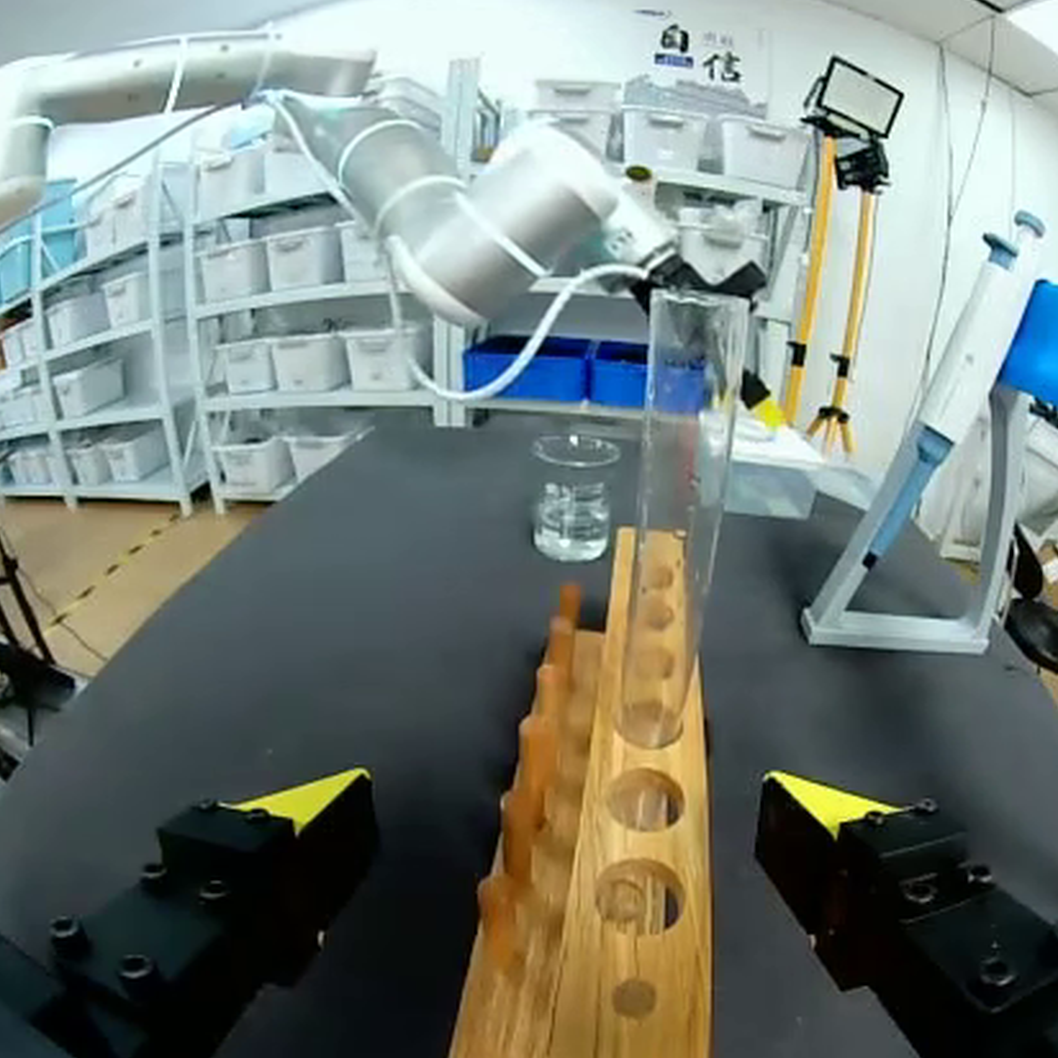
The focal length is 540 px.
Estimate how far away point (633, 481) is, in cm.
56.8
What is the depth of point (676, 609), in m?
0.13
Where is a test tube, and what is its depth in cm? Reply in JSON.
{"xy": [694, 386], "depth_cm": 10.6}
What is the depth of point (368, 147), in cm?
30.5
